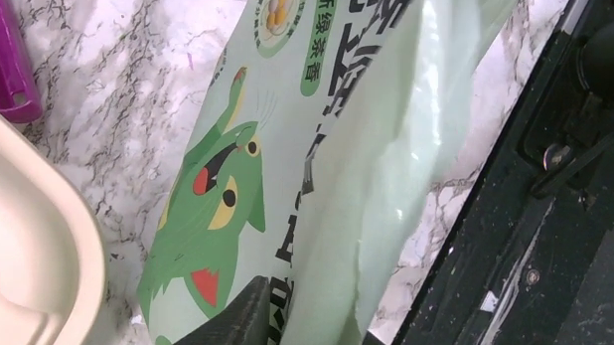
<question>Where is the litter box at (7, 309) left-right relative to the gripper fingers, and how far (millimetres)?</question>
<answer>133 millimeters left.</answer>
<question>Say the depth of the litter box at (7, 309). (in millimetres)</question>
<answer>196 millimeters.</answer>
